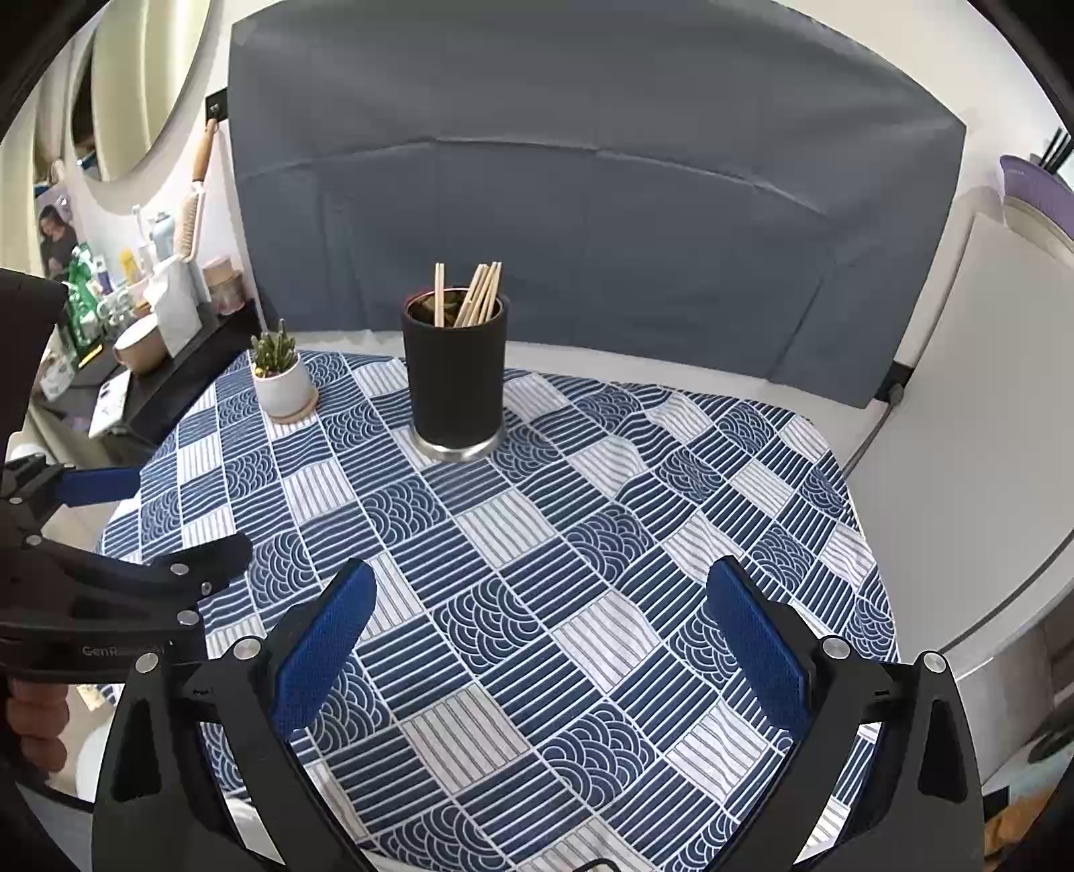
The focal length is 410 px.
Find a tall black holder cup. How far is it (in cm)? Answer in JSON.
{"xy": [453, 364], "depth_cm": 38.0}
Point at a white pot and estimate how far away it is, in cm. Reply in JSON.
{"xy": [281, 395], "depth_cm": 44.7}
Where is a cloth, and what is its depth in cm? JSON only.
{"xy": [542, 697], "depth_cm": 28.3}
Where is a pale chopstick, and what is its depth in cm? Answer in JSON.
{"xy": [482, 267], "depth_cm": 40.7}
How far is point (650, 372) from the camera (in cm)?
63.9
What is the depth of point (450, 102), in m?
0.380
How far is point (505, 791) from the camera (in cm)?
22.5
